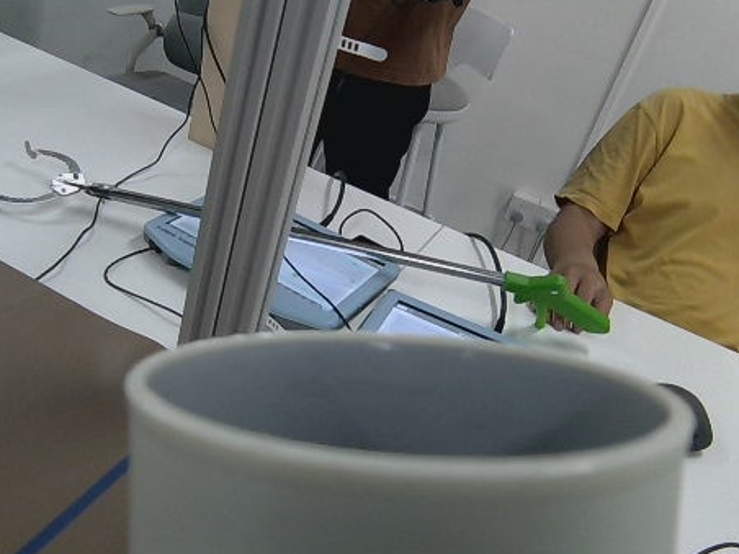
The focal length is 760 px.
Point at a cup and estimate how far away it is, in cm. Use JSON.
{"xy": [352, 497], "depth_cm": 9.1}
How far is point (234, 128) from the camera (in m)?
0.516
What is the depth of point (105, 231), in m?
1.020
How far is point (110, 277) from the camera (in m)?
0.934
